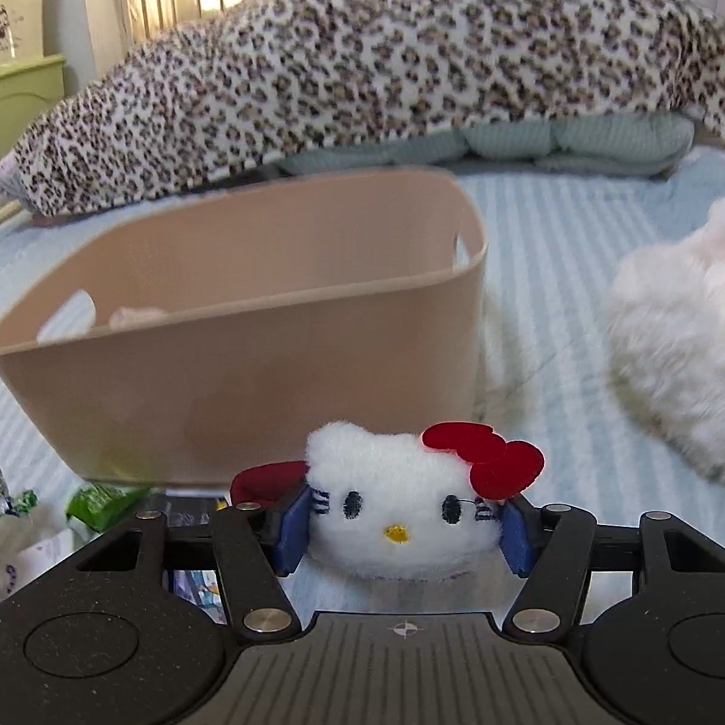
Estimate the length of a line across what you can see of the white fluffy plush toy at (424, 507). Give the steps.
True size ≈ 4.3 cm
Edge pixels: (424, 432), (424, 578)
Apparent size = 578 − 432 = 146 px
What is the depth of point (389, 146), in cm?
63.5
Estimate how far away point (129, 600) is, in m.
0.055
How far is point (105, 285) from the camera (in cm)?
31.8
